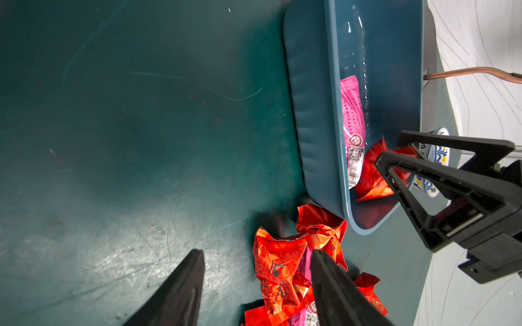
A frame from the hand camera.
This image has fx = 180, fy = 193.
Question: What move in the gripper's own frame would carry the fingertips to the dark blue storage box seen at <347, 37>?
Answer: Right by 0.109m; up by 0.112m; forward by 0.203m.

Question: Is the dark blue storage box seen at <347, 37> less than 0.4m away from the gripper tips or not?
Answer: Yes.

